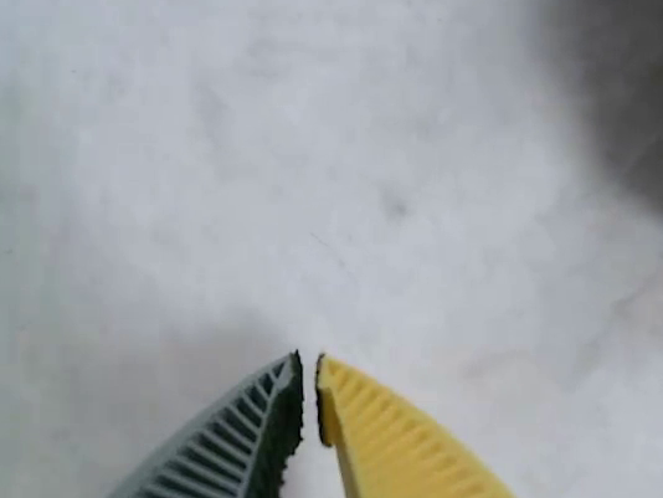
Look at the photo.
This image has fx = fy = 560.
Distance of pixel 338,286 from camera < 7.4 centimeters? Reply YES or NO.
NO

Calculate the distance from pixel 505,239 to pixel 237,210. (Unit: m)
roughly 0.084 meters

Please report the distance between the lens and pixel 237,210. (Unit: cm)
roughly 17.9 centimeters

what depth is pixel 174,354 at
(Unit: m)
roughly 0.173 meters

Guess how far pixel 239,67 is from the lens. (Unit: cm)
roughly 18.8 centimeters

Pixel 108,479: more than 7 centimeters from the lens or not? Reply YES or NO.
YES

